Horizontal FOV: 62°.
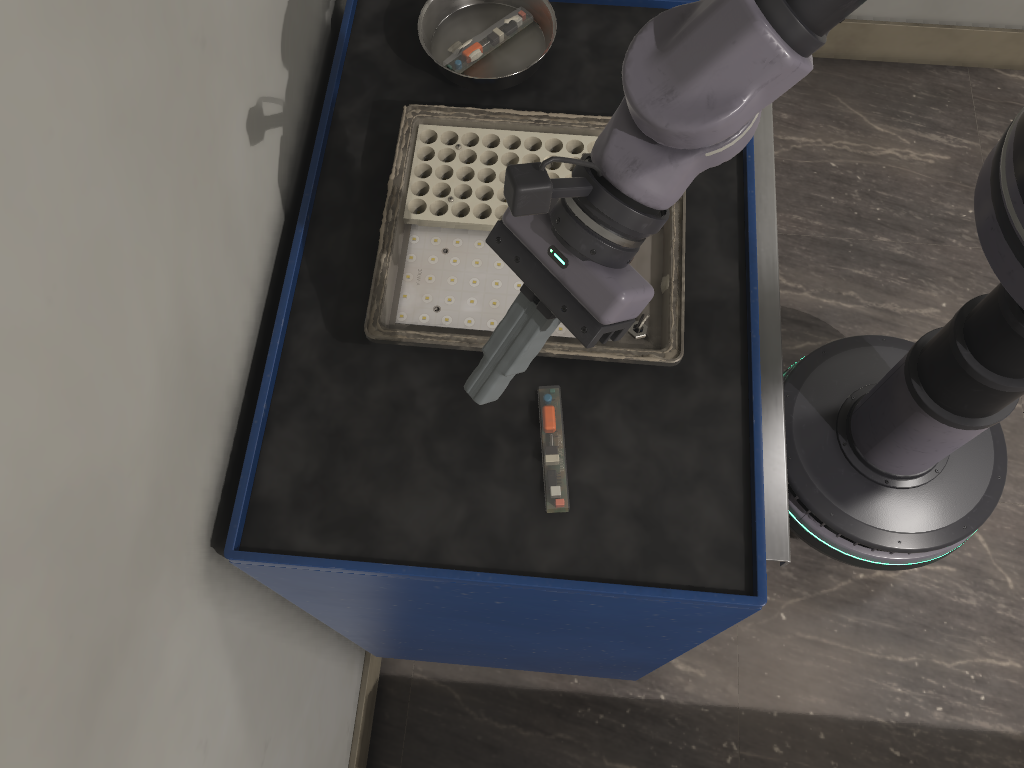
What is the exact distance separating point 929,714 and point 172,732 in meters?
1.406

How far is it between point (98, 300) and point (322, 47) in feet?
1.789

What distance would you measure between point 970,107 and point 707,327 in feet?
5.736

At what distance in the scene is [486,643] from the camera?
1142 millimetres

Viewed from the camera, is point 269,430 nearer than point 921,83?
Yes

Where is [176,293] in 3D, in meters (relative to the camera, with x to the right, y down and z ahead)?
(-0.253, -0.068, 0.639)

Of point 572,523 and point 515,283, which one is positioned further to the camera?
point 515,283

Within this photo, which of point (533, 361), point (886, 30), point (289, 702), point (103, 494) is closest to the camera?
point (103, 494)

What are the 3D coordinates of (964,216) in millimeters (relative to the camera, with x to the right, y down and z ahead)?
(1067, -395, 2001)

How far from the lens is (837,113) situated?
2.123 m

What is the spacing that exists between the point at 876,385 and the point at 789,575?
45.9cm

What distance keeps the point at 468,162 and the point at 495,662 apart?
85.9 cm

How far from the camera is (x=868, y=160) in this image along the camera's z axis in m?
2.066

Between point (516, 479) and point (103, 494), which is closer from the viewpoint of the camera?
point (103, 494)

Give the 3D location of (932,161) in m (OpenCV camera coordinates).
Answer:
(1.023, -0.541, 2.064)

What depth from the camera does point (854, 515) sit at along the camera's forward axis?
1445 mm

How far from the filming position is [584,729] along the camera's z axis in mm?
1564

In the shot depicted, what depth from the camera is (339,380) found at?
31.34 inches

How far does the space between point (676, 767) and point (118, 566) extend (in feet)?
4.098

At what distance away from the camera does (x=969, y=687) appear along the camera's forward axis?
1.589 m

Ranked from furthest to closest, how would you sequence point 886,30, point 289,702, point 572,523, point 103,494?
1. point 886,30
2. point 289,702
3. point 572,523
4. point 103,494

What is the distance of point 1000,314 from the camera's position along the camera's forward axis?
3.488 ft

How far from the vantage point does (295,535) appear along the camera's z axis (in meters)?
0.738
